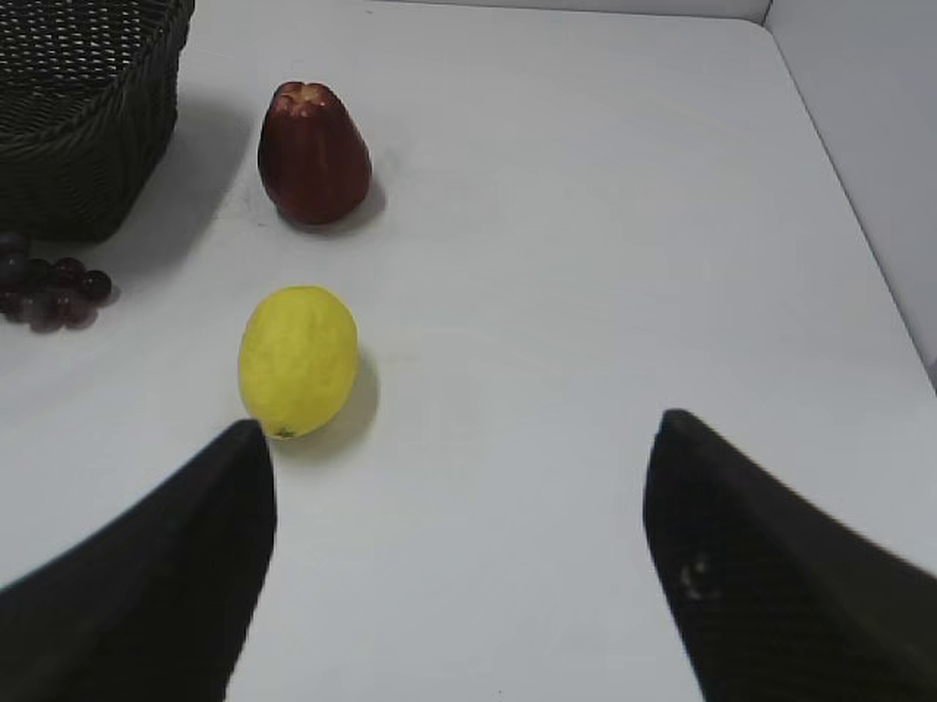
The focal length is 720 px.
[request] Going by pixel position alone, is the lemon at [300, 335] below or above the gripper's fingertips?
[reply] above
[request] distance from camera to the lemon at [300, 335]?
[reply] about 336 mm
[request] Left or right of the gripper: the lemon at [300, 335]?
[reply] left
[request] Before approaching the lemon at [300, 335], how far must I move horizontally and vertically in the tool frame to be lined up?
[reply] left 73 mm, down 71 mm
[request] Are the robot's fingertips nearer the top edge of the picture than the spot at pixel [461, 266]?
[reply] no
